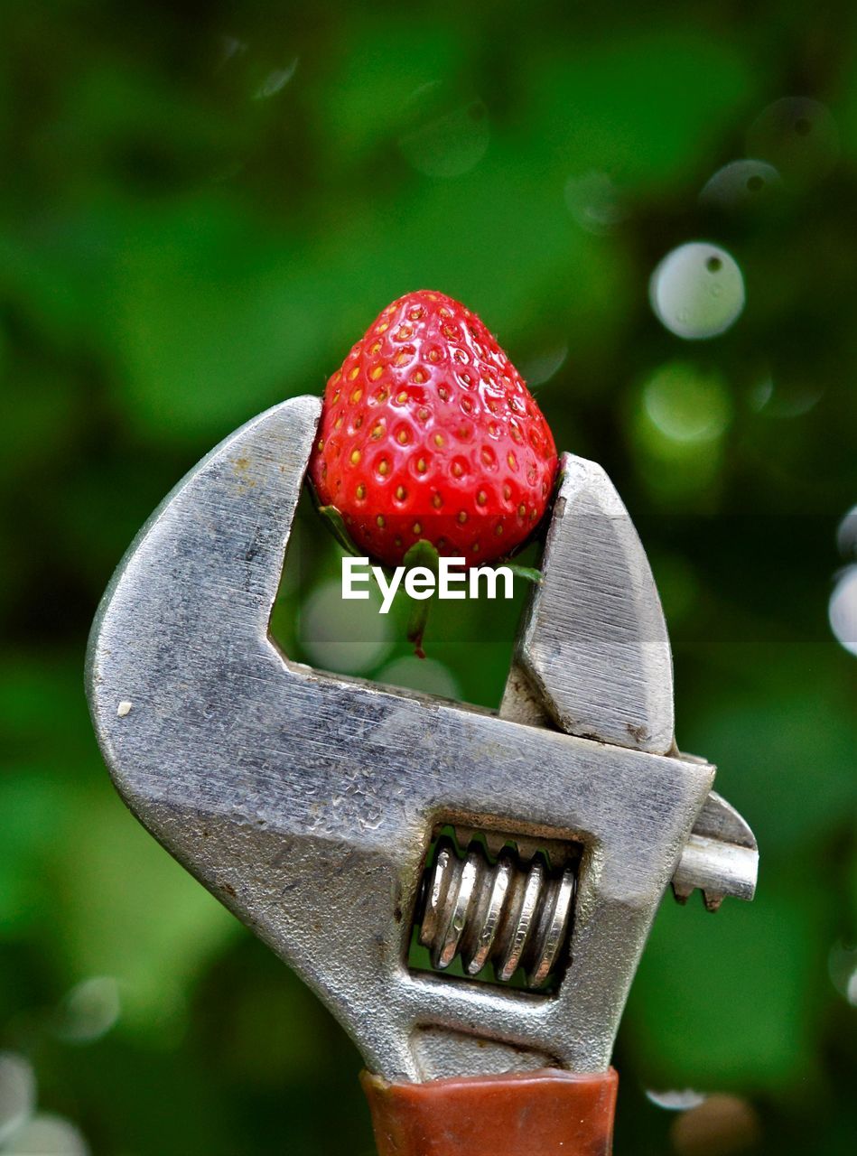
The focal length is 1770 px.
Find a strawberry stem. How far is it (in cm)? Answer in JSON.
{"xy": [424, 603], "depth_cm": 18.1}
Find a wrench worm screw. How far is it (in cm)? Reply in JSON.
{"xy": [497, 912], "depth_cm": 17.7}
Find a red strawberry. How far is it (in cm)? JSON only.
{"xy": [433, 438], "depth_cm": 17.4}
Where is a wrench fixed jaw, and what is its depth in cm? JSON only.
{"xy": [359, 787], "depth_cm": 17.5}
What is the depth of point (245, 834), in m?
0.17
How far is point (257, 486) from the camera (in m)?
0.18
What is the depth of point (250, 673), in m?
0.17
